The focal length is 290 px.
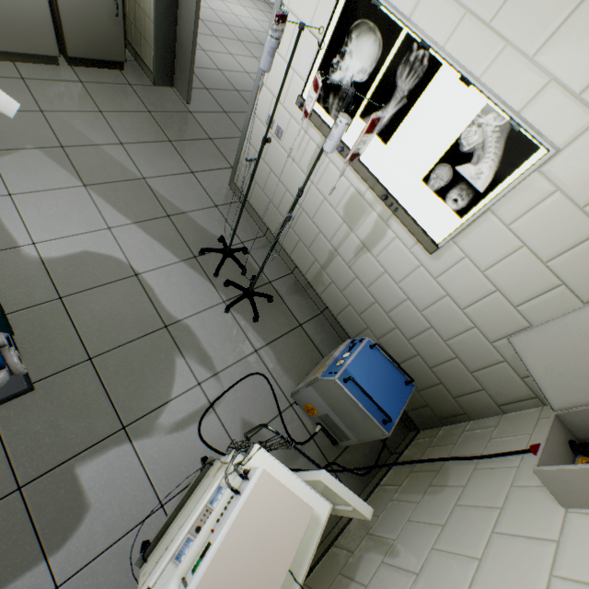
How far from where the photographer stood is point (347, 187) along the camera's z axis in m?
2.14

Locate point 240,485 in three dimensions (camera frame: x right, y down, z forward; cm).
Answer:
(-18, 64, 98)

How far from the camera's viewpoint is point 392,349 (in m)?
2.38

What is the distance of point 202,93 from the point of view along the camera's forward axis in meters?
3.97

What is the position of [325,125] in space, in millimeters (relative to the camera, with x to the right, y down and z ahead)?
(205, -1123, 1959)

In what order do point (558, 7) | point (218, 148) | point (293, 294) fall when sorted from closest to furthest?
1. point (558, 7)
2. point (293, 294)
3. point (218, 148)

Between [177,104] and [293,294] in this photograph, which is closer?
[293,294]

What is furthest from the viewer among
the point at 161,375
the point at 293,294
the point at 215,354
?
the point at 293,294

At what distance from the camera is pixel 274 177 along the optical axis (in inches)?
105

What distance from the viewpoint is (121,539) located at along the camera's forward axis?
155cm

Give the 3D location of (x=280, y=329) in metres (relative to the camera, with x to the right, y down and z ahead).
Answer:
(-0.12, 0.30, 2.57)

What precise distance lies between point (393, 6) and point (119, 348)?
256 centimetres

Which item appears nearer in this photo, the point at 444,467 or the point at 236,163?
the point at 444,467

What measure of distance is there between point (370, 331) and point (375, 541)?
1.37 m

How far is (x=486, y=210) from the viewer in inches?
59.9

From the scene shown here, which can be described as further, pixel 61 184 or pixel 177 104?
pixel 177 104

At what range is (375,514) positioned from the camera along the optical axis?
181cm

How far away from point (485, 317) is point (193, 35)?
391cm

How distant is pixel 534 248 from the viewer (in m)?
1.46

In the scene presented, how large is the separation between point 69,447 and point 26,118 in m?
2.92

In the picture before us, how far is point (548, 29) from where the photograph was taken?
1.18 meters

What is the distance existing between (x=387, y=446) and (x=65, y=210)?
3233 millimetres

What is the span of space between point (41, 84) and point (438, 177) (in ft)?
12.8
